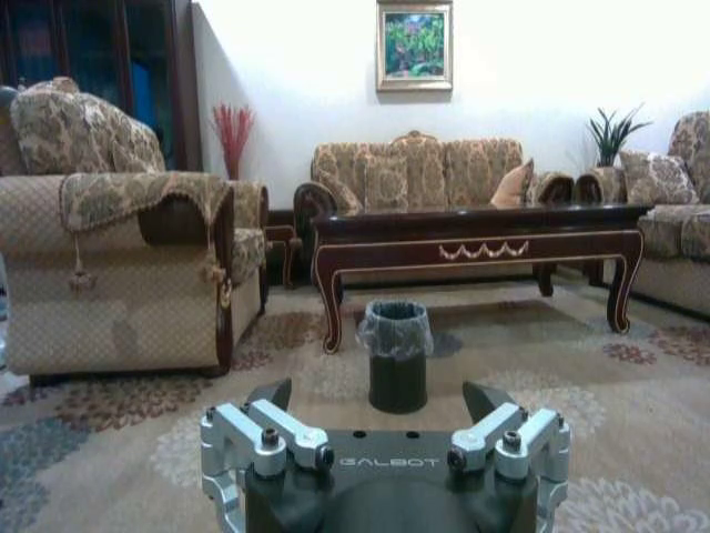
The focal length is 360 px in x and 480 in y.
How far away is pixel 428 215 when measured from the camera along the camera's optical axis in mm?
1625

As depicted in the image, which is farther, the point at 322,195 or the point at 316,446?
the point at 322,195

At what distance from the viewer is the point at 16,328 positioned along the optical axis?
4.746 ft

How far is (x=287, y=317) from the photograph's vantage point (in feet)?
7.496

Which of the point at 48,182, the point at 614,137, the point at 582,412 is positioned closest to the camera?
the point at 582,412

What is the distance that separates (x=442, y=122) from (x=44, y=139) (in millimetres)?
3109

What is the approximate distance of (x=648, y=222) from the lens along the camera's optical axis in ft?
6.841

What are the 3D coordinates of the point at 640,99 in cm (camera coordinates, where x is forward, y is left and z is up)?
(362.5, -286.8, 126.4)

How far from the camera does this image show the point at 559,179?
2710 mm

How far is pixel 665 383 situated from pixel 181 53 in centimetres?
369.3

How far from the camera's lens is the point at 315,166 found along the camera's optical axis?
10.840ft

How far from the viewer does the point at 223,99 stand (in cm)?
349.6

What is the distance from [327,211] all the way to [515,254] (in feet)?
4.619

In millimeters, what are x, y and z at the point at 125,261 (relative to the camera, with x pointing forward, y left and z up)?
(1461, 954, 13)

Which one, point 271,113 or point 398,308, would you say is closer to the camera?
point 398,308

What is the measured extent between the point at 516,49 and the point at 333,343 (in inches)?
123.04

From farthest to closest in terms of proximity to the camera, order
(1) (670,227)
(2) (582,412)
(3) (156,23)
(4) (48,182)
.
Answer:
1. (3) (156,23)
2. (1) (670,227)
3. (4) (48,182)
4. (2) (582,412)

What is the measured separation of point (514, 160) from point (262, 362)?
275.8cm

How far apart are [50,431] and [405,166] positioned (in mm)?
2793

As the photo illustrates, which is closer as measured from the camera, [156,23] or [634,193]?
[634,193]

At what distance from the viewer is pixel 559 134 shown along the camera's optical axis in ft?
12.008

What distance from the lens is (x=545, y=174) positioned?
280.9 cm

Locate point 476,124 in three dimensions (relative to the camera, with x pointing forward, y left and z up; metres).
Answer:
(3.626, -1.192, 1.071)
